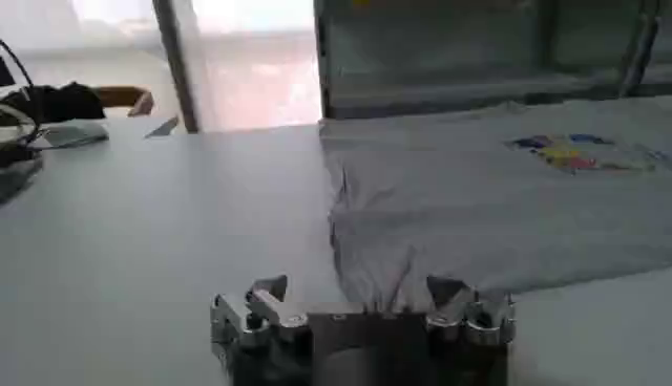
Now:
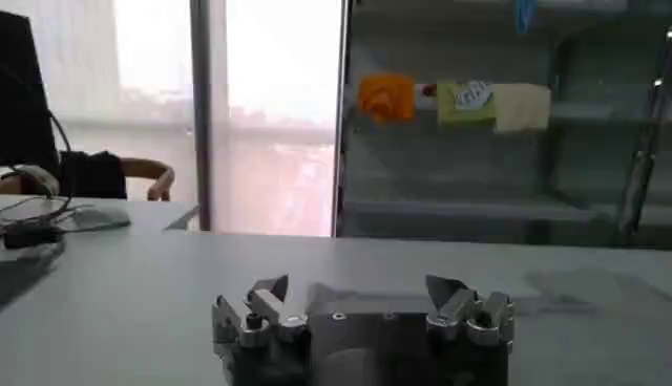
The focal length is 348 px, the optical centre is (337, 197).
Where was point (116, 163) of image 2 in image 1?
[87, 93]
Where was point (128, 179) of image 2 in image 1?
[106, 109]
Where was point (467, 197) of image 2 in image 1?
[460, 80]
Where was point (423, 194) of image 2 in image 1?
[414, 83]
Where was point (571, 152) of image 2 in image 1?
[572, 16]
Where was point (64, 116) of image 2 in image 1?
[16, 48]
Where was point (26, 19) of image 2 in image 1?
out of view
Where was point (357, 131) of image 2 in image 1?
[335, 22]
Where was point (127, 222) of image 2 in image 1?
[105, 136]
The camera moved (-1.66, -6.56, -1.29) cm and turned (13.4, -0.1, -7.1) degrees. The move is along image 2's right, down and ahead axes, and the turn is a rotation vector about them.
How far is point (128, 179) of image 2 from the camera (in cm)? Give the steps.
In image 1: (106, 109)
Lens distortion: small
Without the rotation = (106, 109) rotated by (-13.4, 0.1, 7.1) degrees = (123, 166)
Parallax in y = 166 − 179 = -13 px
Pixels from centre = 166 − 197 = -31 px
Depth = (focal length × move down − pixels from centre × move ahead) / parallax = (348 × (-6.56) − (-31) × (-1.29)) / (-13) = (-2282.88 − 39.99) / (-13) = -2322.87 / (-13) = 178.7 cm
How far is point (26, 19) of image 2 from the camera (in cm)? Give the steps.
In image 1: out of view, so can't triangulate
Depth ≈ 75.5 cm
